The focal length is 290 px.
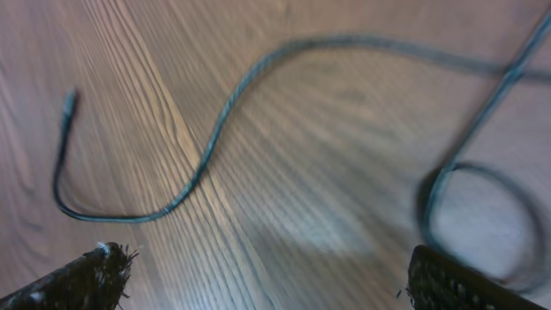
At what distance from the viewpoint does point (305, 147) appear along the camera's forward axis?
20.2cm

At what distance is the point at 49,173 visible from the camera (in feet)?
0.87

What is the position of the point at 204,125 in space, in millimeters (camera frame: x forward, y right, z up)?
(229, -57, 23)

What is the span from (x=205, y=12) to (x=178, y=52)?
4.4 centimetres

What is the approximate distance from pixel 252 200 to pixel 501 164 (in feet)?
0.51

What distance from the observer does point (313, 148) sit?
20.0 cm

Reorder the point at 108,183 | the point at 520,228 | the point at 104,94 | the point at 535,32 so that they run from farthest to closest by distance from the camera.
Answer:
the point at 104,94 → the point at 108,183 → the point at 535,32 → the point at 520,228

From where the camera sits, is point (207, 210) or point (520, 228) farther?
point (207, 210)

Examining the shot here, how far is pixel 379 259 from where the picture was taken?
0.17m

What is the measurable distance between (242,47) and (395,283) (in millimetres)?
204

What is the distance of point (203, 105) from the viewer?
0.23 metres

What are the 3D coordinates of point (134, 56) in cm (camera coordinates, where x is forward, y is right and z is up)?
(26.8, -13.4, 9.4)

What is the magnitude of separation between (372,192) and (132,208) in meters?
0.18

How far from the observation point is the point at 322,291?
17.8 centimetres

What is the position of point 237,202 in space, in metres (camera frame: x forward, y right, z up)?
(0.206, -0.028, -0.034)

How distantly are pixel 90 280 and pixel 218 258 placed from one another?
133mm

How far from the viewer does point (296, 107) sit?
0.21 m

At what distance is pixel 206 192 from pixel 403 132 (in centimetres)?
14.5

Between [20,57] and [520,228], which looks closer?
[520,228]

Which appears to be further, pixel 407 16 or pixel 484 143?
pixel 407 16

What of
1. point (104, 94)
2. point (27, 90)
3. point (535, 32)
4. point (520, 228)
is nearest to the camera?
point (520, 228)

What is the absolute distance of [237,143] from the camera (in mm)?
217

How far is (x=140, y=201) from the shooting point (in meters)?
0.23
